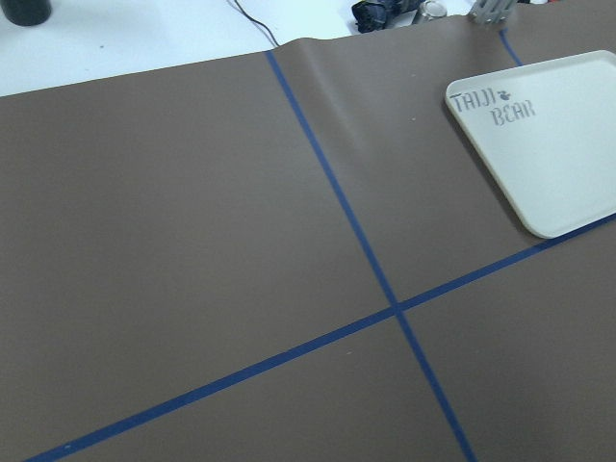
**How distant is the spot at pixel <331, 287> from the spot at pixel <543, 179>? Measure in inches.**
14.0in

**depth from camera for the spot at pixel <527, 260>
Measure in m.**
0.561m

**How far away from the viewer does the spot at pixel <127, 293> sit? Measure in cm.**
44.6cm

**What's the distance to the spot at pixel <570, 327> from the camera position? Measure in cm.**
53.2cm

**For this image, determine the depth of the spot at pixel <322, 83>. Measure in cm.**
61.9cm

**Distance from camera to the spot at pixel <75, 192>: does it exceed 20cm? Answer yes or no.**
yes

